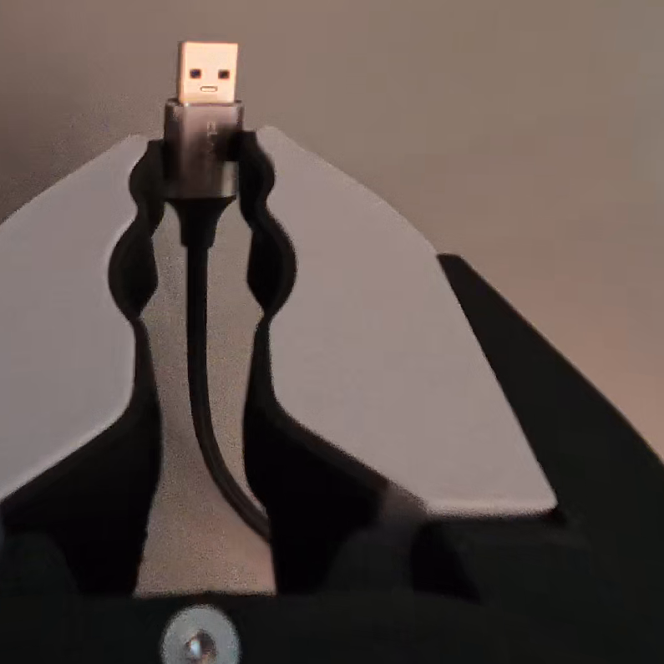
- the point at (x=172, y=327) camera depth (metres): 0.21
- Euclidean distance the plug at (x=206, y=73) to the point at (x=434, y=504) (metres): 0.10
- 3D dist the point at (x=421, y=634) to the point at (x=75, y=423) (metres): 0.04
- the point at (x=538, y=317) depth estimate (metres): 0.24
- range the point at (x=172, y=327) to the point at (x=538, y=317) (metres): 0.12
- nearest to cam (the point at (x=421, y=634)|the plug at (x=206, y=73)): point at (x=421, y=634)
- the point at (x=434, y=504) depth (metres): 0.07
